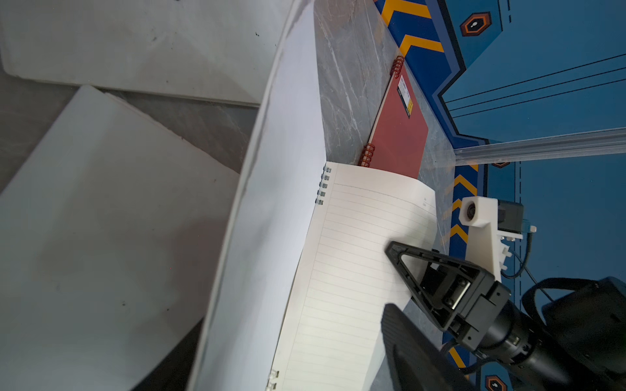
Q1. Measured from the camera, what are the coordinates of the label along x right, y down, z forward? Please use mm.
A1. (186, -184, 420)

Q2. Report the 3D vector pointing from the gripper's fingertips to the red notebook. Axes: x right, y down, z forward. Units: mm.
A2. (159, -124, 299)

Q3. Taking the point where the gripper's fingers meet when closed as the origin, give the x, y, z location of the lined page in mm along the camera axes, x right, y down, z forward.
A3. (78, -34, 152)

